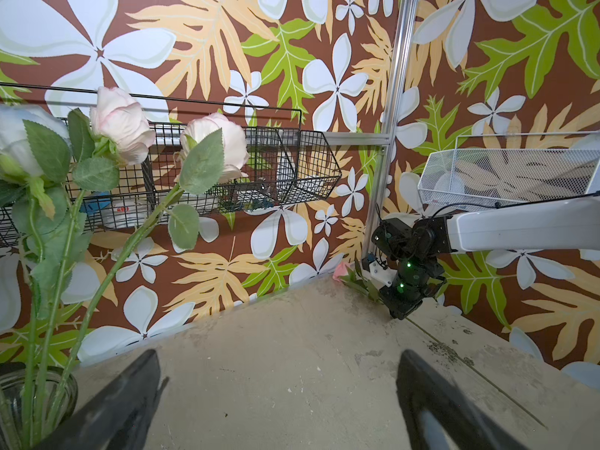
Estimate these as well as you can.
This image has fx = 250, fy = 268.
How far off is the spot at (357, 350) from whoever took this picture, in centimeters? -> 53.3 cm.
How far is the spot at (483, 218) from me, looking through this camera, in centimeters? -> 39.6 cm.
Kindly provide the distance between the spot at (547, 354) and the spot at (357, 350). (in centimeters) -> 43.7 cm.
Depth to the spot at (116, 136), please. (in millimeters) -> 260 mm.
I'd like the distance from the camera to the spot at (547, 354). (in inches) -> 24.0 in.
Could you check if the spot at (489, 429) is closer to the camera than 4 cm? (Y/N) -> N.
